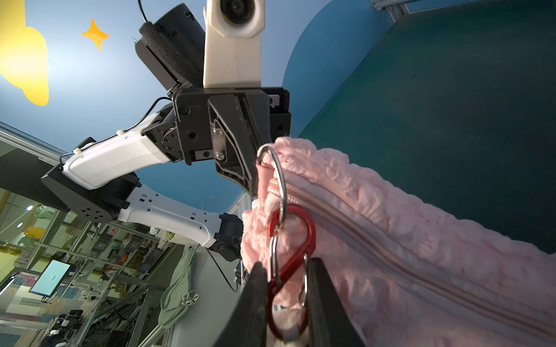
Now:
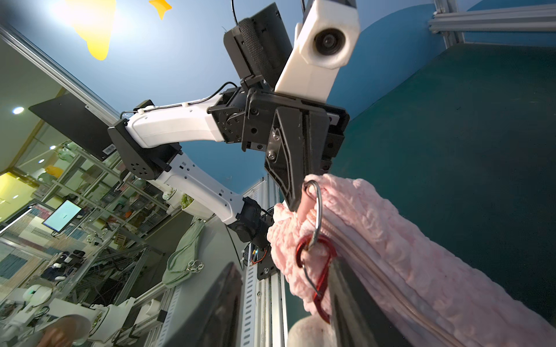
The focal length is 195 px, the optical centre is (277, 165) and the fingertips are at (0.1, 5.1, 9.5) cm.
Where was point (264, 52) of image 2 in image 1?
[183, 56]
